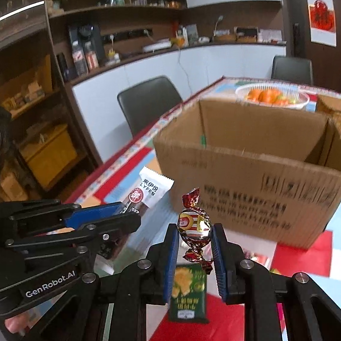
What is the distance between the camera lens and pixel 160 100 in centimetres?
94.7

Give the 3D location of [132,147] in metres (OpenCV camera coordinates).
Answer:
(-0.110, -0.068, 0.537)

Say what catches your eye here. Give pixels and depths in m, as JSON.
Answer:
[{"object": "foil-wrapped candy", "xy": [194, 228], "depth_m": 0.105}, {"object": "green snack packet", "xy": [189, 290], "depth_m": 0.198}]

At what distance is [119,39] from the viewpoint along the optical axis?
1322 mm

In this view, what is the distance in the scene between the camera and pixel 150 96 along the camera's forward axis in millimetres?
914

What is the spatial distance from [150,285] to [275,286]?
0.170ft

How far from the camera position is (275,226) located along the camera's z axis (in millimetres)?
199

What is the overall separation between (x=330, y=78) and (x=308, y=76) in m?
0.846

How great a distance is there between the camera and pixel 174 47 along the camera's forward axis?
54.03 inches

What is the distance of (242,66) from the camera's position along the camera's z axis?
1.619 metres

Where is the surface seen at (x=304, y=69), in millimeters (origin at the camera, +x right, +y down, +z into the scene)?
(1097, -891, 1098)

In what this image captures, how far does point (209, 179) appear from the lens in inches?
8.26

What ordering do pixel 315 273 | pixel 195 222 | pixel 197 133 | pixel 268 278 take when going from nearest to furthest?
pixel 268 278
pixel 195 222
pixel 315 273
pixel 197 133

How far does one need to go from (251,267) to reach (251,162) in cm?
11.5

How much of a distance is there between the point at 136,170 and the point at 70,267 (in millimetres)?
378

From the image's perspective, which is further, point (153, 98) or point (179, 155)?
point (153, 98)

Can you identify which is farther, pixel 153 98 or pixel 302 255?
pixel 153 98

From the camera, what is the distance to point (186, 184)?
0.241 m
